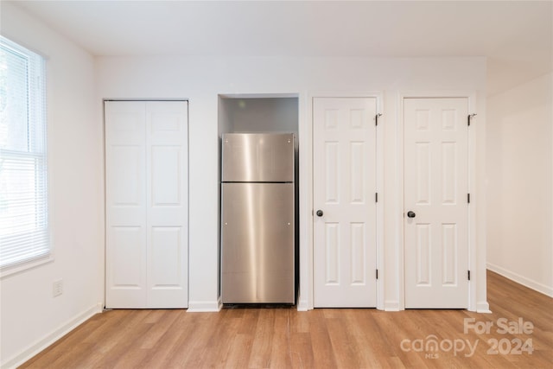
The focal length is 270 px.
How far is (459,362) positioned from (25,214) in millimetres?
3275

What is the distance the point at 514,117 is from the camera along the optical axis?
11.4 feet

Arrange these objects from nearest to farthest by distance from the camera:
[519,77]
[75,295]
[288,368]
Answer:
[288,368]
[75,295]
[519,77]

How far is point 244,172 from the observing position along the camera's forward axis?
2674 mm

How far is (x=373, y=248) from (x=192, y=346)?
183cm

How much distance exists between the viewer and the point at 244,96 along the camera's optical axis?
276cm

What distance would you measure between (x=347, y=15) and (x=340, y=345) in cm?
248

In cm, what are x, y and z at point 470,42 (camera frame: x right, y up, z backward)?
(170, 124, -238)

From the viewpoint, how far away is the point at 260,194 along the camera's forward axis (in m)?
2.68

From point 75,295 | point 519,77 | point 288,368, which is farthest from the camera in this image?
point 519,77

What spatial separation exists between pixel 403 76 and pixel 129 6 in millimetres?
2423

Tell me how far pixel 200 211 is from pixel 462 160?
2627 millimetres

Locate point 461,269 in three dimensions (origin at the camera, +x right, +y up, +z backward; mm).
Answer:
(1820, -832, -2666)

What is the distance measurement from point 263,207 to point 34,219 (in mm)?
1819

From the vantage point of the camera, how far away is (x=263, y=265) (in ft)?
8.81

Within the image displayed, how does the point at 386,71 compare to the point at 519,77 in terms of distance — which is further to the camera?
the point at 519,77

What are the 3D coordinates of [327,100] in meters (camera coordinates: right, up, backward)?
(0.51, 0.83, -2.70)

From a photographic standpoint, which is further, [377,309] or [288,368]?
[377,309]

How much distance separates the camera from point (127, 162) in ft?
8.82

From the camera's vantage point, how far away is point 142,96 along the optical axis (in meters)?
2.66

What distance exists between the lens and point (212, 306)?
267 cm

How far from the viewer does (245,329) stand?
233 cm
